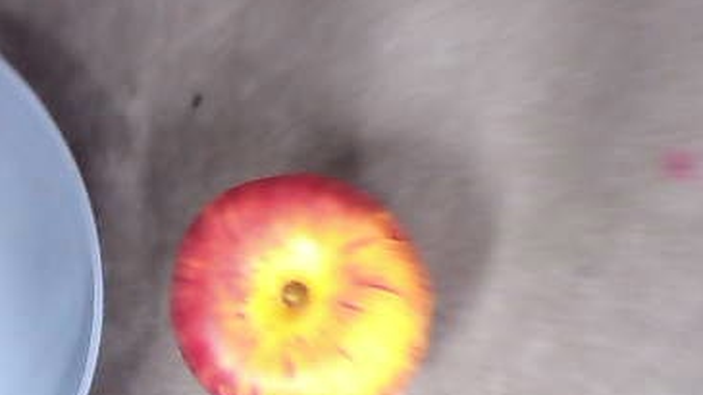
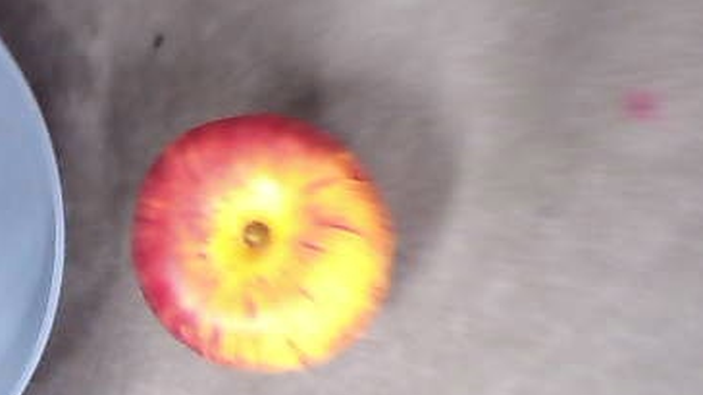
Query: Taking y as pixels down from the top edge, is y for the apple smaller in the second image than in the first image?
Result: yes
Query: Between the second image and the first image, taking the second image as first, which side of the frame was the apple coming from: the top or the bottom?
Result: the top
